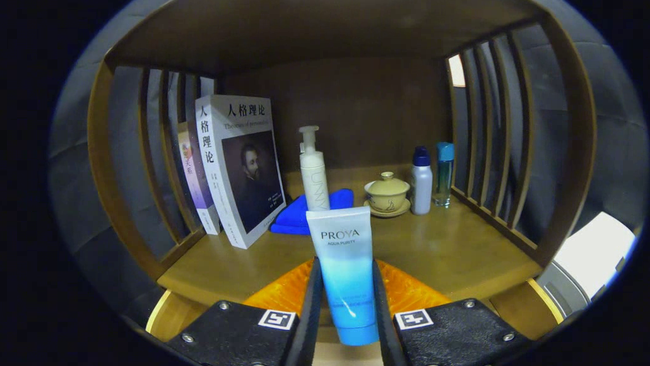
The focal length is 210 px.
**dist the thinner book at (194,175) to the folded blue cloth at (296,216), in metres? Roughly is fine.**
0.20 m or so.

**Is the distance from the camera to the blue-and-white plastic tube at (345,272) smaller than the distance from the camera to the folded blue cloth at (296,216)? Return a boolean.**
True

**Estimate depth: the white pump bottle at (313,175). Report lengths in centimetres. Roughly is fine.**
Around 36 cm.

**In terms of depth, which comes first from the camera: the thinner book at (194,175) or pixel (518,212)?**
Pixel (518,212), I think.

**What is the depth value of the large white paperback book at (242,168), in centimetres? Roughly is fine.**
Its depth is about 30 cm.

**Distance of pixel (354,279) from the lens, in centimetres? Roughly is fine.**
About 12 cm from the camera.

